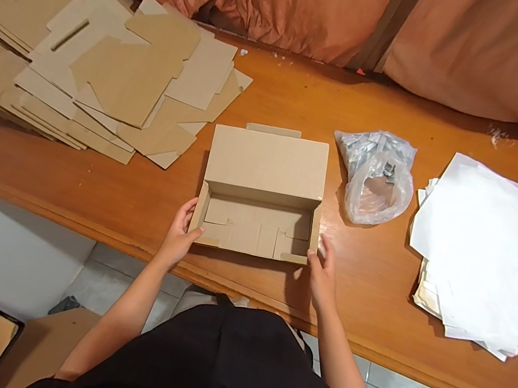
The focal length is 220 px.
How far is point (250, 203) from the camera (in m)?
0.470
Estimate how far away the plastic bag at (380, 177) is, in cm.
56.4
